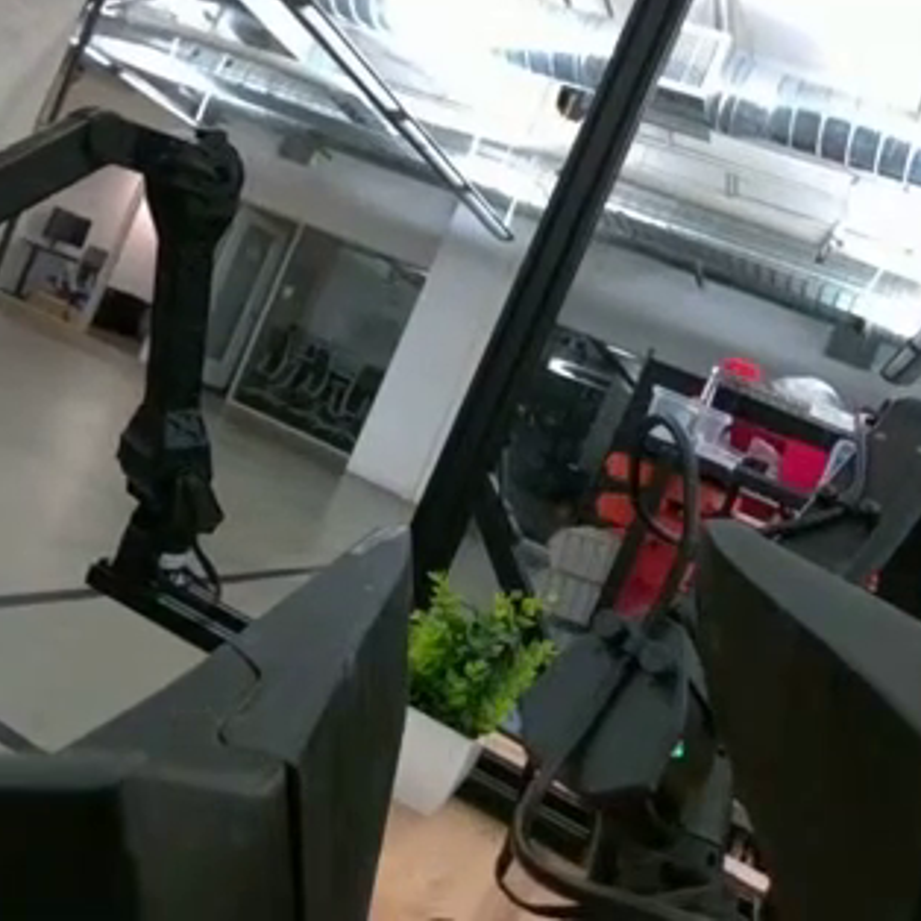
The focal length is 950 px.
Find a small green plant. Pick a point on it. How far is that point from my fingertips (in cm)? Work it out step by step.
Where the fingertips would meet: pixel (544, 561), depth: about 10.9 cm
Small green plant: pixel (479, 658), depth: about 67.1 cm
Forward = object depth - fingertip depth = 67.1 - 10.9 = 56.2 cm
Right of the fingertips: about 0.9 cm
Down from the fingertips: about 16.5 cm
Distance = sqrt(forward^2 + right^2 + down^2) = sqrt(56.2^2 + 0.9^2 + 16.5^2) = 58.6 cm
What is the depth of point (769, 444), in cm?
273.6
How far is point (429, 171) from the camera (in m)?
4.912
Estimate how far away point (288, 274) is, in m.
4.969
